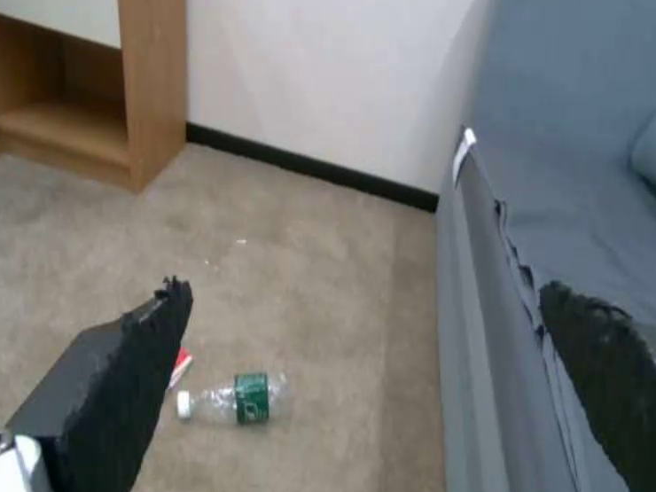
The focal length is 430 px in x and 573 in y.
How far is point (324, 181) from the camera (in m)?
1.387
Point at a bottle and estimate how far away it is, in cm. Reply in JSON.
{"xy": [257, 397], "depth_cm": 70.9}
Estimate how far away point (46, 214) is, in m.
0.999
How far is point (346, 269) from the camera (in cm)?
109.3
